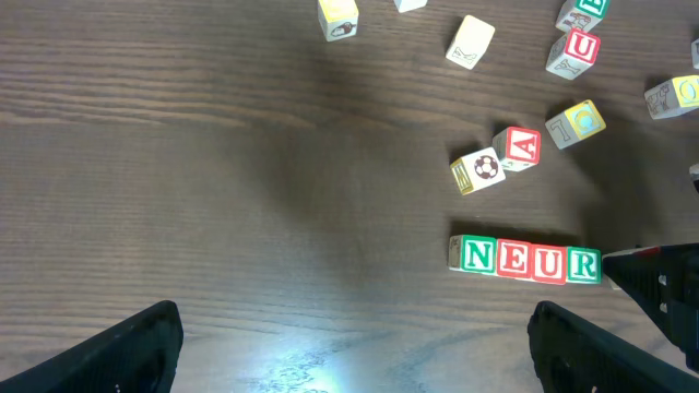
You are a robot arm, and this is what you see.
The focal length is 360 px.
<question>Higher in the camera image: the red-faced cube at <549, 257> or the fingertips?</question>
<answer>the red-faced cube at <549, 257></answer>
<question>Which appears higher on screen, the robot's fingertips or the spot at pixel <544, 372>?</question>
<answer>the robot's fingertips</answer>
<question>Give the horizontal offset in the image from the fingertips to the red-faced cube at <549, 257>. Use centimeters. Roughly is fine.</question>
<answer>16 centimeters right</answer>
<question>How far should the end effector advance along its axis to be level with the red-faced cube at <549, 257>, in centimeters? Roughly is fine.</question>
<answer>17 centimeters</answer>
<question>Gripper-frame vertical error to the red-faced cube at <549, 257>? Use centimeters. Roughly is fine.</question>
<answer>10 centimeters down</answer>
